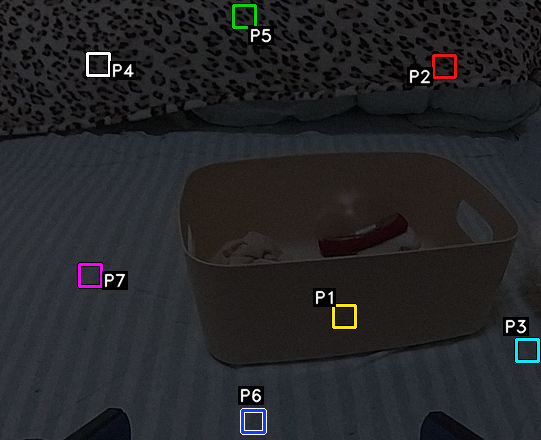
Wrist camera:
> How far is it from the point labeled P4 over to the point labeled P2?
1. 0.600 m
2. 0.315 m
1.
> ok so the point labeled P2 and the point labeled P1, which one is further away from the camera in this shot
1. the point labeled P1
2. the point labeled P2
2.
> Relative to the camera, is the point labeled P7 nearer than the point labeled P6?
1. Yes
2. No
2.
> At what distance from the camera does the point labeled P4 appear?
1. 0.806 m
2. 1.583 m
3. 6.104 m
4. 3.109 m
1.
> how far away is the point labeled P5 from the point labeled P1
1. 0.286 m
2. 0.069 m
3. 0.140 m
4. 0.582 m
4.
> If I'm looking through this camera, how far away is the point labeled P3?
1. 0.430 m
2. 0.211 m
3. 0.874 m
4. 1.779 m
1.
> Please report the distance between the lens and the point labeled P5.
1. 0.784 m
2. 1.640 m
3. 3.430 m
1.
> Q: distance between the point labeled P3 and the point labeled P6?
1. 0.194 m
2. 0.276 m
2.
